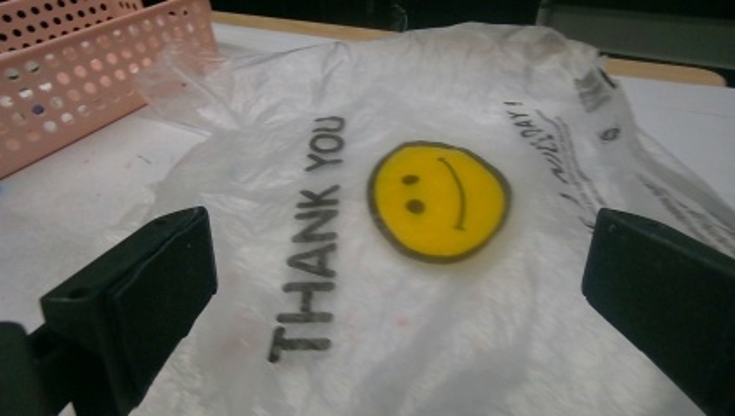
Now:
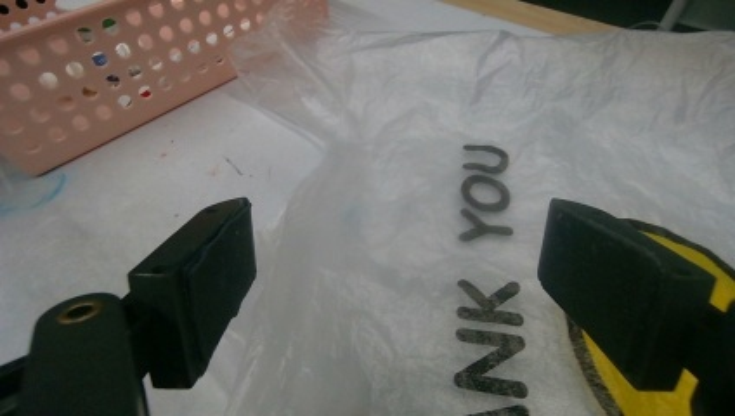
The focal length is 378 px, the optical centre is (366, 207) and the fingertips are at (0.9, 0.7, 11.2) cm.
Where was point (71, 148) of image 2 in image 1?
[7, 165]
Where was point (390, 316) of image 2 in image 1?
[251, 215]
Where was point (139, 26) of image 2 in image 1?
[57, 66]
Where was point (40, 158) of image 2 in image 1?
out of view
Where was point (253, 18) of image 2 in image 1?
[153, 57]
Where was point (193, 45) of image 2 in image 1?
[104, 80]
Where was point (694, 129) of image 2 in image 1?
[464, 84]
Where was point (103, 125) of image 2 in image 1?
[33, 146]
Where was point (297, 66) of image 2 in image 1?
[191, 86]
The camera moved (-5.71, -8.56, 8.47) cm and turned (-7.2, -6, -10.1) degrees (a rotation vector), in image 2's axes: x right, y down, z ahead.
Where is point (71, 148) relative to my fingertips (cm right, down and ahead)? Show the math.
In image 1: (7, 165)
Lens distortion: small
Without the rotation = (7, 165) rotated by (7.2, 6, 10.1) degrees = (82, 66)
Shift in y = 66 - 148 = -82 px
Pixels from centre = 66 - 207 = -141 px
Depth = (focal length * move down - pixels from centre * move ahead) / shift = (378 * (-8.56) - (-141) * 8.47) / (-82) = (-3235.68 - (-1194.27)) / (-82) = -2041.41 / (-82) = 24.9 cm
Right of the camera ~ -19.6 cm
Down from the camera ~ -4.0 cm
From the fingertips = (right, down, depth) - fingertips = (-19.6, -4.0, 24.9) - (0.9, 0.7, 11.2) = (-20.5, -4.7, 13.7) cm
Between the fingers? no
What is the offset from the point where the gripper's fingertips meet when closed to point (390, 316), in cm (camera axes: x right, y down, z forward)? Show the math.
In image 1: (251, 215)
Lens distortion: small
Without the rotation = (251, 215) rotated by (7.2, 6, 10.1) degrees = (297, 151)
Shift in y = 151 - 316 = -165 px
Pixels from centre = 151 - 207 = -56 px
Depth = (focal length * move down - pixels from centre * move ahead) / shift = (378 * (-8.56) - (-56) * 8.47) / (-165) = (-3235.68 - (-474.32)) / (-165) = -2761.36 / (-165) = 16.7 cm
Right of the camera = (x - centre x) * depth / focal length = (390 - 366) * 16.7 / 378 = 1.1 cm
Down from the camera = (y - centre y) * depth / focal length = (316 - 207) * 16.7 / 378 = 4.8 cm
From the fingertips = (right, down, depth) - fingertips = (1.1, 4.8, 16.7) - (0.9, 0.7, 11.2) = (0.2, 4.1, 5.5) cm
Between the fingers? no
